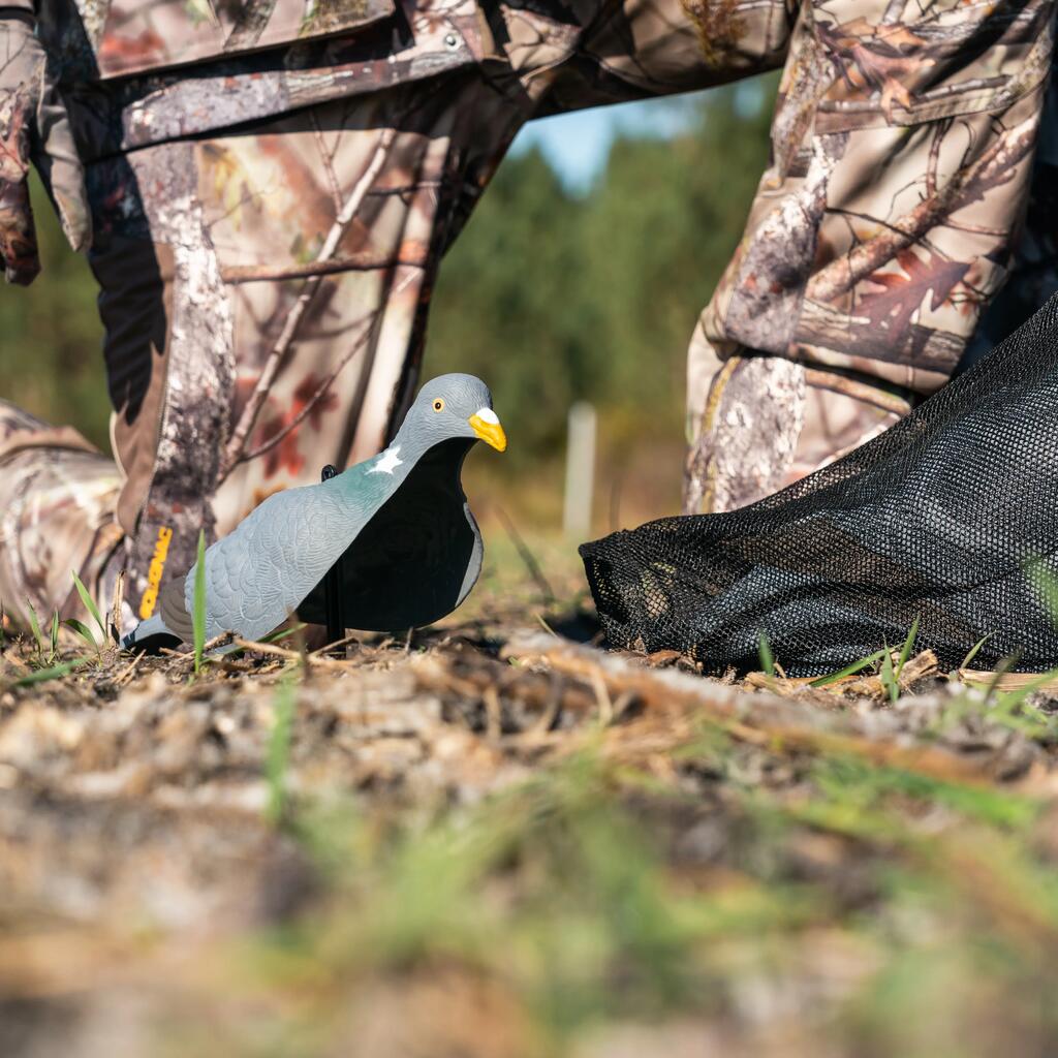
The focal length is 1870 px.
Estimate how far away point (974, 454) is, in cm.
154.7
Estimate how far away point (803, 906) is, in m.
1.008
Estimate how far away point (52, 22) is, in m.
1.818
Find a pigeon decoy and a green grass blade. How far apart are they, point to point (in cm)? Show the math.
Pigeon decoy: at (360, 527), depth ≈ 147.2 cm
Green grass blade: at (199, 604), depth ≈ 141.3 cm
Gap in the image plane ≈ 13.0 cm
Depth gap = 147.2 − 141.3 = 5.9 cm
Total distance = √(gap in the image plane² + depth gap²) = √(13.0² + 5.9²) = 14.3 cm
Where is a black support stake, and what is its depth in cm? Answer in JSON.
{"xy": [333, 584], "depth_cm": 151.6}
